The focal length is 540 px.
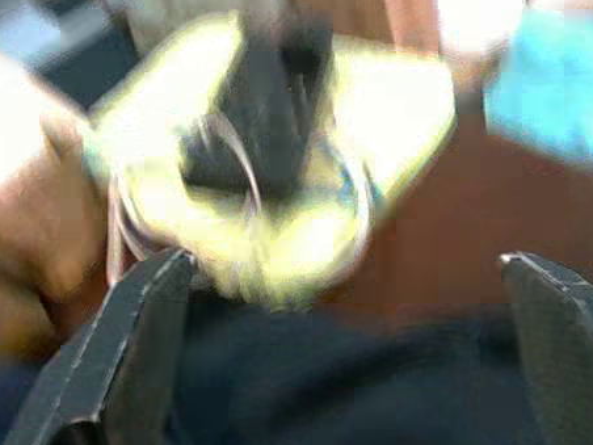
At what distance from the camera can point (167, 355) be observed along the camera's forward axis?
9.1 cm

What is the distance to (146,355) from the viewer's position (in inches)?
3.19

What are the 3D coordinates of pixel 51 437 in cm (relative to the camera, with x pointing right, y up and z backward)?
(-2.8, -2.5, -6.5)

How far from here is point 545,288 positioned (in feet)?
0.294

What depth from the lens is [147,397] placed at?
81 millimetres

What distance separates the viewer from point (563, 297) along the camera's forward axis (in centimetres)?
8.4

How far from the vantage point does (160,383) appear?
8.6 centimetres

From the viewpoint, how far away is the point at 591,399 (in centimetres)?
7.6

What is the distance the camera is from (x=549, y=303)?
88 millimetres

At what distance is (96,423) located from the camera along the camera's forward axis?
0.217 feet

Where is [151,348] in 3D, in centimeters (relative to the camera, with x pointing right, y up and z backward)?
(-2.2, -1.9, -8.4)
